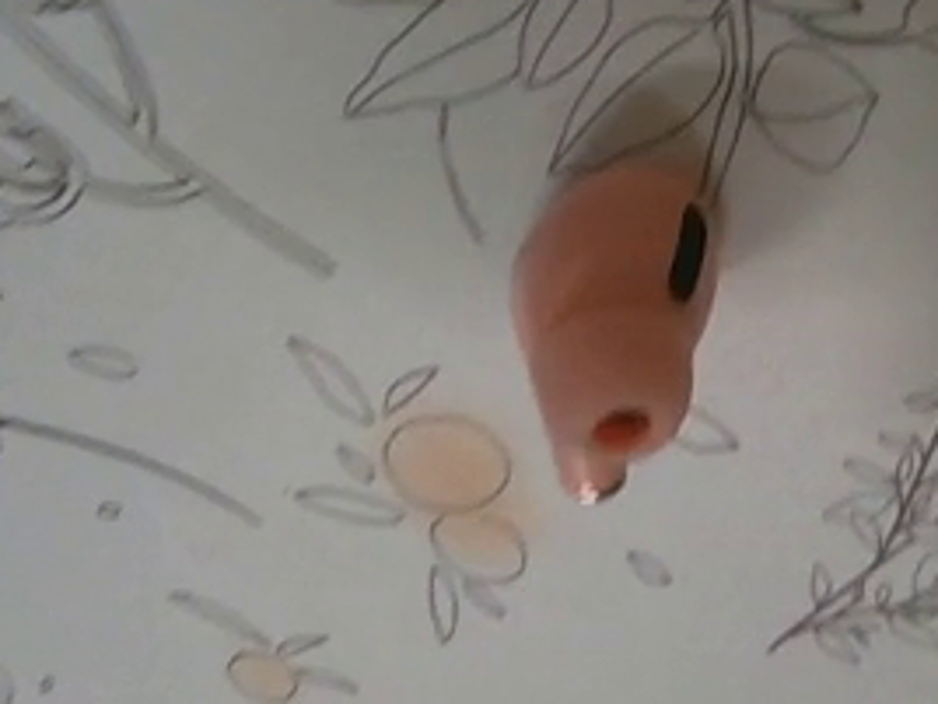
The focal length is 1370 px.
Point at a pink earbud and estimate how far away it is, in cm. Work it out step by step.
Position in the image: (617, 260)
Edges: (616, 162), (616, 488)
Apparent size = 488 - 162 = 326 px
True size ≈ 2.6 cm
Distance = focal length × true size / apparent size = 1370 × 2.6 / 326 = 10.9 cm
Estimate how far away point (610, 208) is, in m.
0.105
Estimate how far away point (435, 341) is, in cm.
12.2
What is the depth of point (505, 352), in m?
0.121
